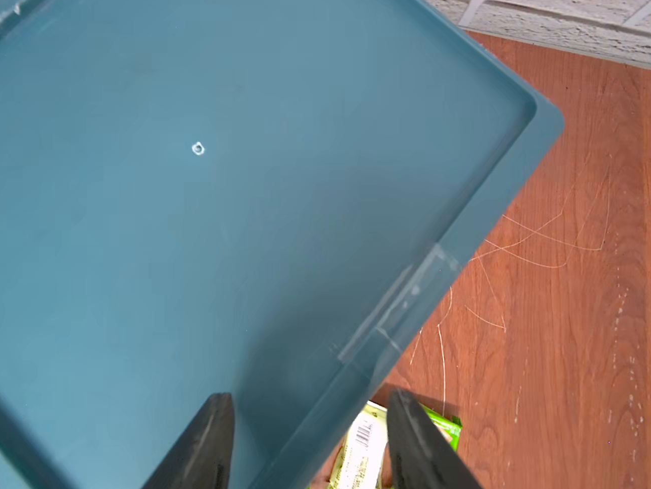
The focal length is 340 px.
<question>For the gripper to line up with the cream packet at (360, 459), what vertical move in the gripper's own frame is needed?
(a) 20.0 cm up (b) 20.0 cm down</question>
<answer>(b) 20.0 cm down</answer>
<question>The cream packet at (360, 459): how far in front of the fingers, along the direction the hand points?
(a) 10.7 cm (b) 5.4 cm</question>
<answer>(a) 10.7 cm</answer>
<question>How far to the left or right of where the gripper is pointing is the cream packet at (360, 459)?
(a) 3.5 cm to the right (b) 3.5 cm to the left</question>
<answer>(a) 3.5 cm to the right</answer>
